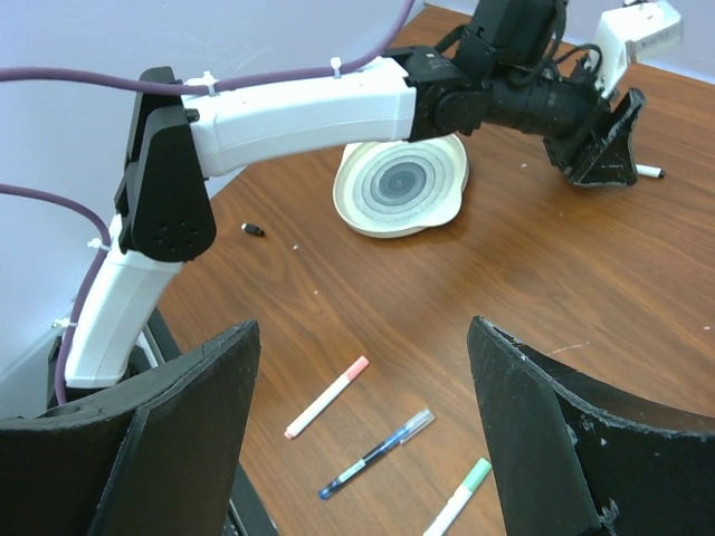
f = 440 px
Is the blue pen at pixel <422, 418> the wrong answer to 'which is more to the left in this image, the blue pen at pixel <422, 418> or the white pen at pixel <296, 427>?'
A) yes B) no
A
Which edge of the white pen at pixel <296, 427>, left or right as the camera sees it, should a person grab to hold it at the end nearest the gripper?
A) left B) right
B
